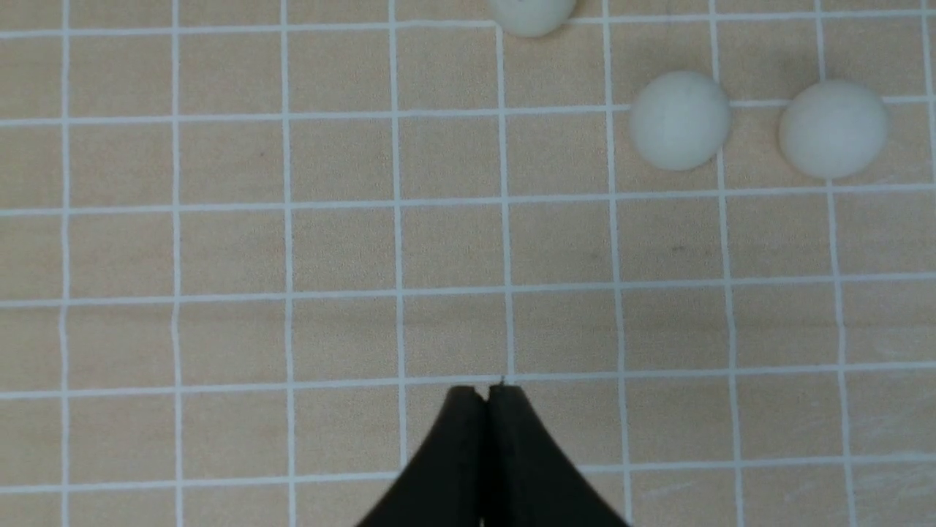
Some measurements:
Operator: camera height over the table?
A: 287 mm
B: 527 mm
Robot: A
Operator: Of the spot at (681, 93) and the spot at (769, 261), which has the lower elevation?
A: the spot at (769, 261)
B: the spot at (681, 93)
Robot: A
